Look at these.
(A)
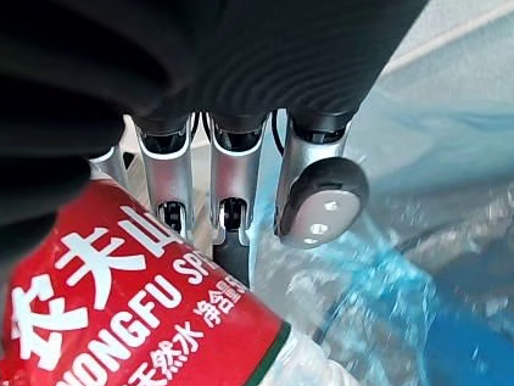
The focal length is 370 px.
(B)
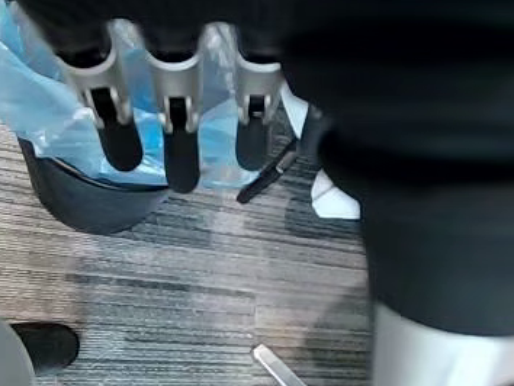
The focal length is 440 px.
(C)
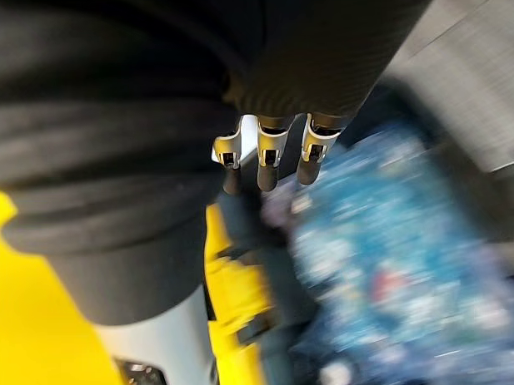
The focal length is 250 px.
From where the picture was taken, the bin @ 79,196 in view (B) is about 442 millimeters away.
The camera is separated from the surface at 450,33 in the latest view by 543 millimeters.
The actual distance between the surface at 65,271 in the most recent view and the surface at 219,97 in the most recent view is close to 47 millimeters.
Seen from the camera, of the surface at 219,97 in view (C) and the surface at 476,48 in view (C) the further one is the surface at 476,48 in view (C).
